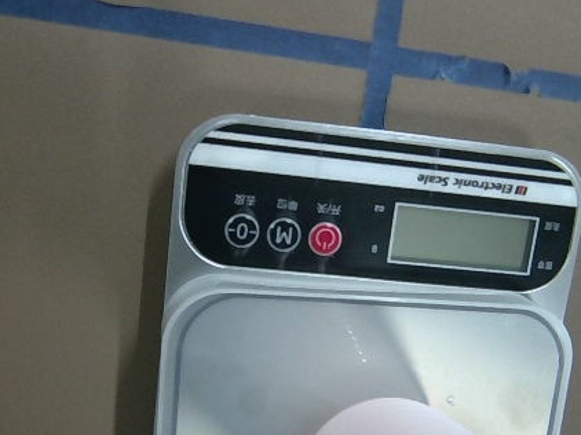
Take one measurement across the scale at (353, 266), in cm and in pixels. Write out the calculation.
Physical span ~ 14.2 cm
Edges: (162, 351), (567, 384)
Apparent span = sqrt((567 - 162)**2 + (384 - 351)**2) = 406 px
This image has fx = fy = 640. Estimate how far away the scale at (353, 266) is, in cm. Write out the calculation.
Depth = focal length * physical span / apparent span = 640 * 14.2 / 406 = 22.4 cm
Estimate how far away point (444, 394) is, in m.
0.223
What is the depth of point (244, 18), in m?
0.224
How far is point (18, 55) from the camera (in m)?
0.216
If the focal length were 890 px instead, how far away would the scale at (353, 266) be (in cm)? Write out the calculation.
Depth = focal length * physical span / apparent span = 890 * 14.2 / 406 = 31.1 cm
